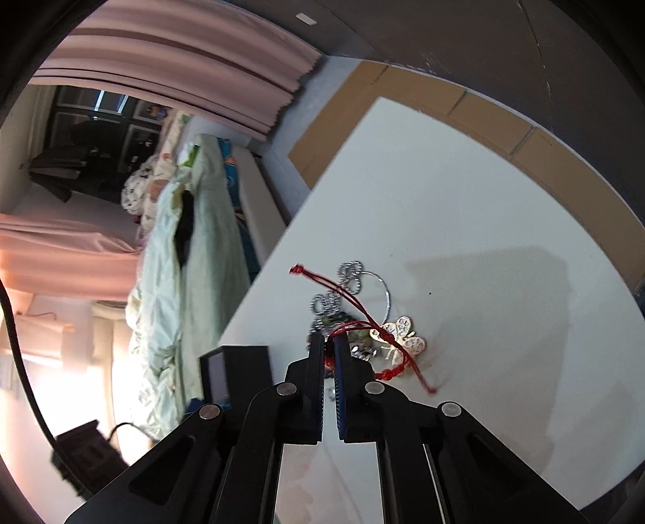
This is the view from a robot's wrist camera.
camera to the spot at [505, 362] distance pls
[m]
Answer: 0.105 m
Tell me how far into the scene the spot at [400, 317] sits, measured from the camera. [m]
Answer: 0.163 m
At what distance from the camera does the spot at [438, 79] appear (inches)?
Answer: 22.8 in
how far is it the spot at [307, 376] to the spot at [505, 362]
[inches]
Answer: 4.3 in
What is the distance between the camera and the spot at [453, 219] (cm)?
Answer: 14.0 cm
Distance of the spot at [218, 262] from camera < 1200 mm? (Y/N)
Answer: Y
